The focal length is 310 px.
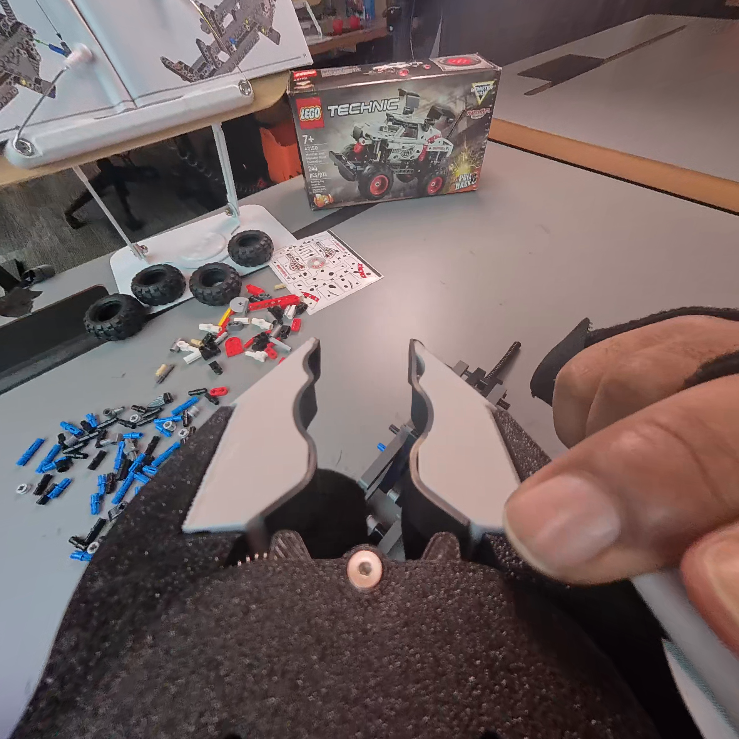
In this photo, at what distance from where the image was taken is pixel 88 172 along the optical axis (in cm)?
221.1

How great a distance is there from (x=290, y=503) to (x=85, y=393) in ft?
1.147

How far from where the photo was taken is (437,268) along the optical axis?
1.276 feet

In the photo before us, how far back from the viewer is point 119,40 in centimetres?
25.7

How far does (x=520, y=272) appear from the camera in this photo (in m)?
0.377

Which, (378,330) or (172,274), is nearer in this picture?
(378,330)

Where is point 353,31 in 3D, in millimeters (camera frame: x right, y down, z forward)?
(-79, -1634, 1500)

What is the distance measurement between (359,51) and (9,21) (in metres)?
1.969

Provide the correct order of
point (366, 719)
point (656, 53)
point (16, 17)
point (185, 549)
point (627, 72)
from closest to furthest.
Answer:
point (366, 719), point (185, 549), point (16, 17), point (627, 72), point (656, 53)

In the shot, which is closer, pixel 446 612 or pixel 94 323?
pixel 446 612

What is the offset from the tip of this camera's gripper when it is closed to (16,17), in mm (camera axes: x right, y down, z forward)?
(-256, -241, 72)

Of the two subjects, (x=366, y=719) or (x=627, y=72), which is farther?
(x=627, y=72)

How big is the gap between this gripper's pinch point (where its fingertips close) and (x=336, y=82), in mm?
402

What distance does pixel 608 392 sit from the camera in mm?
78

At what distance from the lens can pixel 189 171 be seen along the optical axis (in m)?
2.004

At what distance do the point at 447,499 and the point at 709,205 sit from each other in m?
0.654

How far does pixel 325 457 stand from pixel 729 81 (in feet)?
3.594

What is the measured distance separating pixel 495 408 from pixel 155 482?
90mm

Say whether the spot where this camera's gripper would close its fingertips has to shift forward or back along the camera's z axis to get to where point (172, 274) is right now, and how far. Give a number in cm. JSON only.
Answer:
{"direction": "forward", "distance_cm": 20.5}

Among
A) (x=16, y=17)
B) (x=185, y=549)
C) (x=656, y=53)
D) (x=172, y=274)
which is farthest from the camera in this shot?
(x=656, y=53)

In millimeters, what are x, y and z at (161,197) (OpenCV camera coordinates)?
(-1314, -1090, 1963)

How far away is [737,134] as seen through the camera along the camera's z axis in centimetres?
49.3

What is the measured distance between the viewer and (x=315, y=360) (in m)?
0.113

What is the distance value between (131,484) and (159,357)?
13.3cm

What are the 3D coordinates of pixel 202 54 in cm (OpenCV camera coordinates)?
(-15.6, -29.4, 29.0)

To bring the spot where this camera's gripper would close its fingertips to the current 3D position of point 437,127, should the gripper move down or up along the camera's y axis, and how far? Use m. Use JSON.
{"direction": "up", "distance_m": 0.309}

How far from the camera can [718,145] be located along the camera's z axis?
0.472 metres
